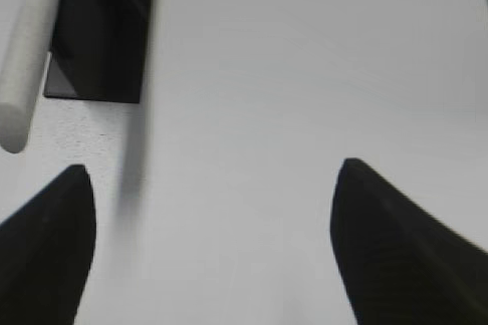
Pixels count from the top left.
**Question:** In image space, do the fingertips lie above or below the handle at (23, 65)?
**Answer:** Below

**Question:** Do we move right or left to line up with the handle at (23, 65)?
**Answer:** Left

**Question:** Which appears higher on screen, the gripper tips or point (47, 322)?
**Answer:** The gripper tips

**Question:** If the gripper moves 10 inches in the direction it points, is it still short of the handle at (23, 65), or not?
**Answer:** No

